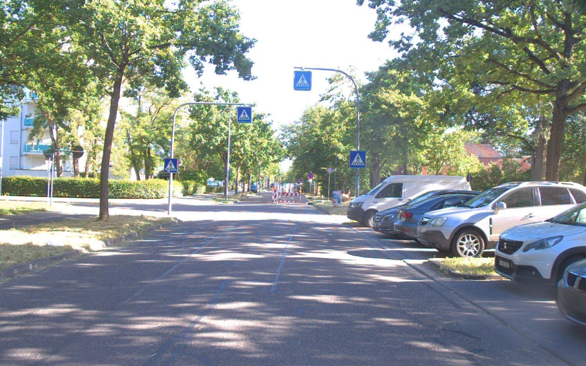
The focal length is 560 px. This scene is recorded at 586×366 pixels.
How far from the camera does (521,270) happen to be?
832cm

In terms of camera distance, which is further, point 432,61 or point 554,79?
point 432,61

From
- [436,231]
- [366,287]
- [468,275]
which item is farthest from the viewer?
[436,231]

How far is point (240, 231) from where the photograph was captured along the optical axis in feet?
60.9

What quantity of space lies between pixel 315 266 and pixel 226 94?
5190 cm

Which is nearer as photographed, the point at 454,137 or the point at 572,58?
the point at 572,58

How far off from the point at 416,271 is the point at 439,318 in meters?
3.86

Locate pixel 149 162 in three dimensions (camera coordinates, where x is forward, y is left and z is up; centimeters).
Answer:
(6330, 1629, 224)

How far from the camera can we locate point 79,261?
1134 centimetres

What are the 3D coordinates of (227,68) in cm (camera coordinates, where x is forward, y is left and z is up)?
(1898, 223, 371)

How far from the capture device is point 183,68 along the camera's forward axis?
23.6 m

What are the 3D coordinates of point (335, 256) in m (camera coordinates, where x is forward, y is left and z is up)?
(12.34, -0.95, -1.56)

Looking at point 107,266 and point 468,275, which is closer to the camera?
point 468,275

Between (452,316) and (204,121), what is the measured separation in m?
53.4

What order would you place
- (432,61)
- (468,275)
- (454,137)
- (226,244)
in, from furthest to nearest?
(454,137) → (432,61) → (226,244) → (468,275)

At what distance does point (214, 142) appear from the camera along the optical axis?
59.6m

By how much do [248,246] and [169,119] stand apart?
2020 inches

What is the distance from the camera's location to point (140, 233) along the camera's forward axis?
18498mm

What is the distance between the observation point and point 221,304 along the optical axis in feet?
23.3

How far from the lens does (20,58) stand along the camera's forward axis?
24.3 m

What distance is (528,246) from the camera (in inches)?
328

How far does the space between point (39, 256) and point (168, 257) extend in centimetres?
254

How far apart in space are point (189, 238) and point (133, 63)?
7162 millimetres
